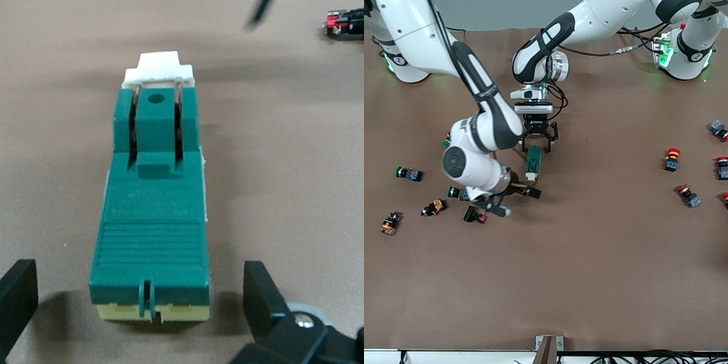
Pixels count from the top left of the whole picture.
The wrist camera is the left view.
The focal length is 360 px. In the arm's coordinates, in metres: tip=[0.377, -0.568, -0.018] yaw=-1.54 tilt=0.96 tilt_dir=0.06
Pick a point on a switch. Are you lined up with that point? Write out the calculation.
Switch: pixel (154, 209)
Where the gripper would land, going straight down: (139, 281)
Error right in the image ≈ 0.010 m
Error up in the image ≈ 0.010 m
Image right, in the arm's axes = (cos(yaw), sin(yaw)) = (cos(-1.54), sin(-1.54)) = (0.031, -1.000)
Image up, in the arm's axes = (-sin(yaw), cos(yaw)) = (1.000, 0.031)
Move = error right × image right + error up × image up = 0.010 × (0.031, -1.000) + 0.010 × (1.000, 0.031) = (0.010, -0.010) m
Goal = tip + move = (0.377, -0.568) + (0.010, -0.010) = (0.387, -0.578) m
Length of the move = √(0.010² + (-0.010)²) = 0.014 m
Lined up (within 0.02 m)? 0.014 < 0.02, so yes
